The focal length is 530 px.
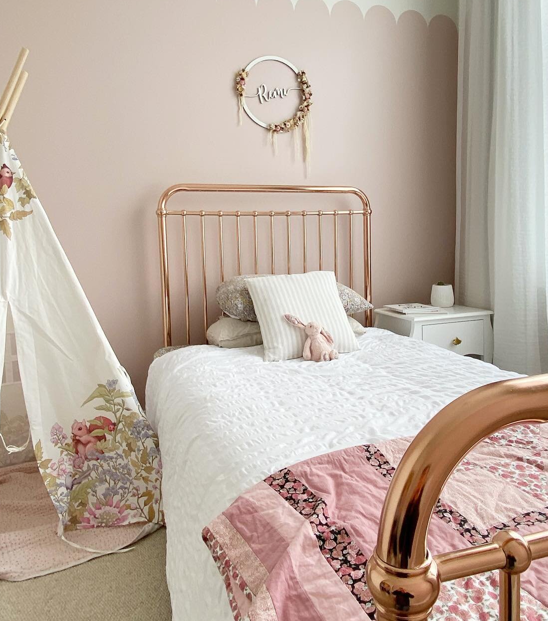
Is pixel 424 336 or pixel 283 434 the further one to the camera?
pixel 424 336

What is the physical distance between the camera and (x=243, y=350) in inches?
89.1

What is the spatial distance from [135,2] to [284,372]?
1.83m

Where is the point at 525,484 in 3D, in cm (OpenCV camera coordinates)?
(46, 32, 97)

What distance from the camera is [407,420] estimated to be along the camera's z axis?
1.35m

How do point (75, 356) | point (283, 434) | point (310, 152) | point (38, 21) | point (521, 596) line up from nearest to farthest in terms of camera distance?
point (521, 596)
point (283, 434)
point (75, 356)
point (38, 21)
point (310, 152)

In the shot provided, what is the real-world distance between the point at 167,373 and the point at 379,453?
1.09 meters

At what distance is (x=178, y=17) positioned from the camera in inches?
97.9

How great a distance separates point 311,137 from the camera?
9.10ft

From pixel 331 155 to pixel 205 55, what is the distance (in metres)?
0.80

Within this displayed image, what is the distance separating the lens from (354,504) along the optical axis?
36.9 inches

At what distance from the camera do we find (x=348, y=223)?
2877 mm

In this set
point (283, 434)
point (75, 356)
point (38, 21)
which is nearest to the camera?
point (283, 434)

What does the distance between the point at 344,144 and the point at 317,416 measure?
187 cm

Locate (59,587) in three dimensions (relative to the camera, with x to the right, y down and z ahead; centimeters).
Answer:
(-64, 82, 160)

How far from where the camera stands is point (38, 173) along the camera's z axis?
7.77 ft

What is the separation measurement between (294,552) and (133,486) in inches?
48.1

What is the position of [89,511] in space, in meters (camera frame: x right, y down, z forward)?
(-0.64, 0.69, 1.86)

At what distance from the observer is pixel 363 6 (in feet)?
9.16

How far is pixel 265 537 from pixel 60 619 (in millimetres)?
921

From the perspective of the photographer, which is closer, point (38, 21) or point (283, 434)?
point (283, 434)

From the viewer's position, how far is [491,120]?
109 inches
